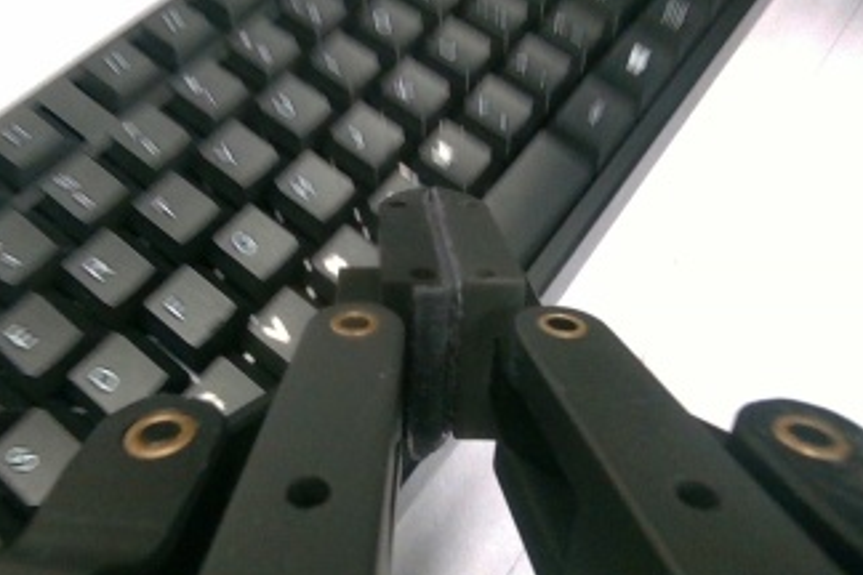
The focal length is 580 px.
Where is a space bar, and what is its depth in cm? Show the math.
Pixel: (536, 192)
Edge pixels: (505, 174), (564, 220)
Span in pixels = √((564 - 505)² + (220 - 174)²) = 75 px
Actual span ≈ 1.7 cm
Depth = focal length · actual span / span in pixels = 580 · 1.7 / 75 = 13.1 cm
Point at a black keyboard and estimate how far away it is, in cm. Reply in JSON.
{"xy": [102, 259], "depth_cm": 11.9}
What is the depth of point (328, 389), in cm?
6.7
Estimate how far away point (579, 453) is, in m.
0.061
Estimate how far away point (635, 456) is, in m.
0.057
